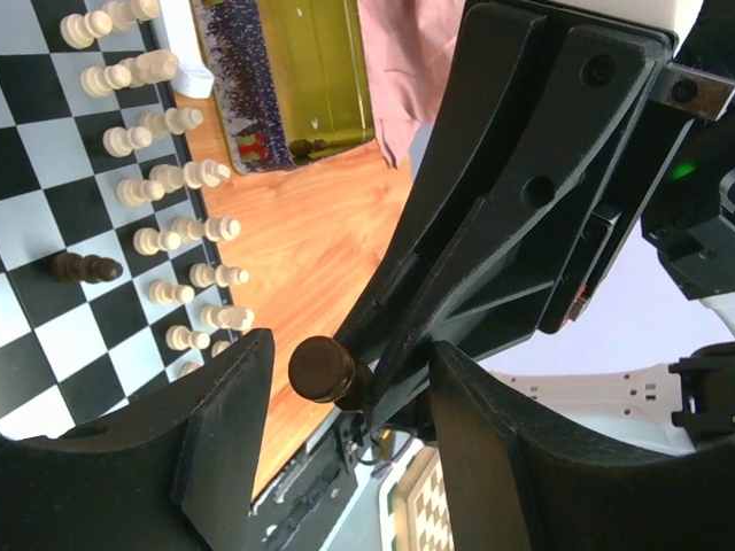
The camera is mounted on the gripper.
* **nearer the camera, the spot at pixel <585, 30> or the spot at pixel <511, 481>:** the spot at pixel <511, 481>
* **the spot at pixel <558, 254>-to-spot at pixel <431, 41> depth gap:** 0.418 m
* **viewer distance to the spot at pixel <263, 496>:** 0.429 m
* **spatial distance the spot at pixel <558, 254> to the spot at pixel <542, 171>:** 0.038 m
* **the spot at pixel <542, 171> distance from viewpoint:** 0.134 m
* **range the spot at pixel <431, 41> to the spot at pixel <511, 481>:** 0.595 m
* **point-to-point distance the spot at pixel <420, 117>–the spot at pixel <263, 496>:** 0.497 m
